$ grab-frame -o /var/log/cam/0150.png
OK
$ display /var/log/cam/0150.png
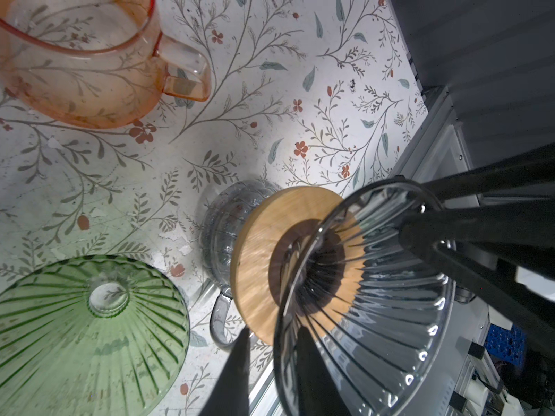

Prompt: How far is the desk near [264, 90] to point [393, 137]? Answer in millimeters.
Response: The distance is about 227mm.

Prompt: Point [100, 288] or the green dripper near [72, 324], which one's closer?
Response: The green dripper near [72, 324].

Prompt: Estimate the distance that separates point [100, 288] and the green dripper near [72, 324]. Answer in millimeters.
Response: Best guess: 29mm.

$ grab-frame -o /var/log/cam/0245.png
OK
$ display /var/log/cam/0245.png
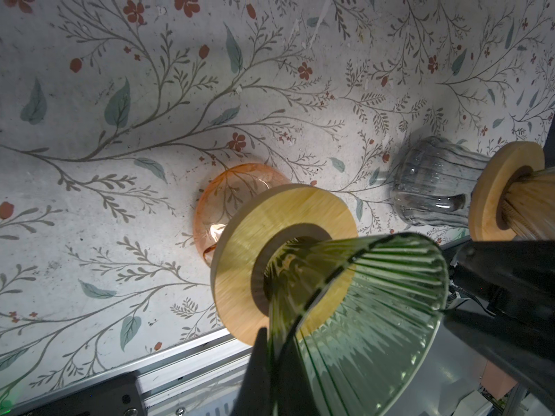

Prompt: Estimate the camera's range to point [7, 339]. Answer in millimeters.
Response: 168mm from the camera.

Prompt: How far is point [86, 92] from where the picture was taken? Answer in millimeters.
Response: The depth is 153mm.

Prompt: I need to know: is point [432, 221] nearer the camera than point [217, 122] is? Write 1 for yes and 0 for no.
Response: 0

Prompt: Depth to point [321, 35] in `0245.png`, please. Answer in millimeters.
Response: 214mm.

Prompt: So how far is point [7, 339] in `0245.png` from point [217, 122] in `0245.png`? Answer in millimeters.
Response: 219mm or so.

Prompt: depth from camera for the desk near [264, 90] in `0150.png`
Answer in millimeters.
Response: About 247mm.

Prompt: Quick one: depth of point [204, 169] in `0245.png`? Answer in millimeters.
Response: 199mm from the camera.

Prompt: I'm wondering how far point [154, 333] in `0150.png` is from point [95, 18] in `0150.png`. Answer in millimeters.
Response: Close to 220mm.

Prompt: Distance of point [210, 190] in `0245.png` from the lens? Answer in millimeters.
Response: Roughly 205mm.

